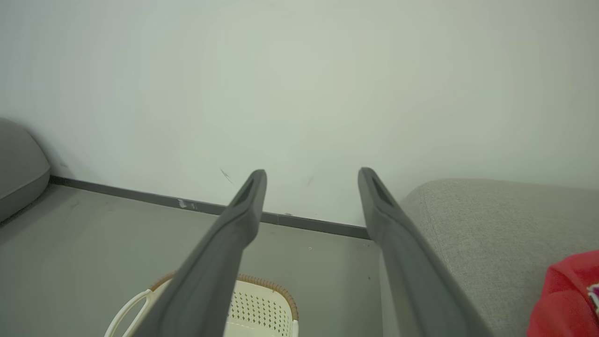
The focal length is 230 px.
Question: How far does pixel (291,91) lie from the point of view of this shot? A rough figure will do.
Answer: 20 in

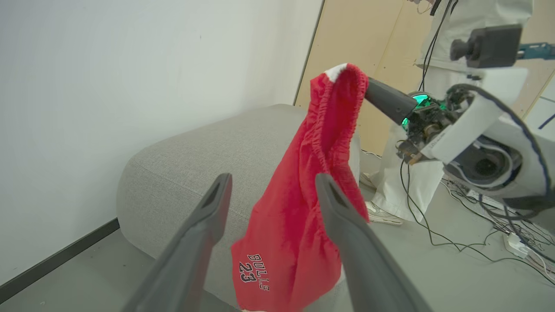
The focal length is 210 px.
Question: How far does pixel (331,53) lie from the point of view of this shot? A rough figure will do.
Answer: 67 in

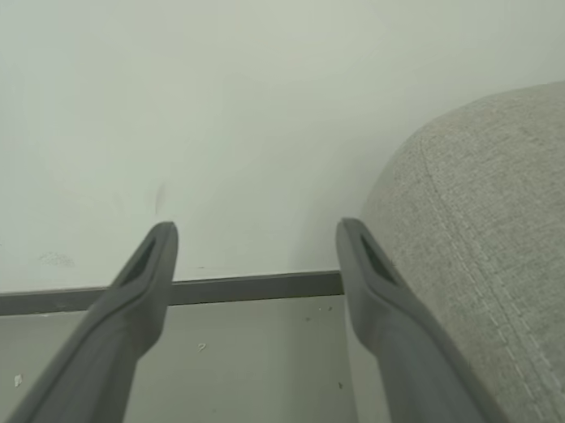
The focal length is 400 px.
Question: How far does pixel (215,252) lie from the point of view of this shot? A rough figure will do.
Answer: 20 in

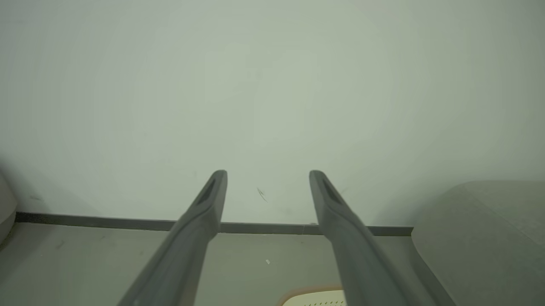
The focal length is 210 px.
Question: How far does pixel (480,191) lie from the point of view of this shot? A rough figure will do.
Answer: 18 in

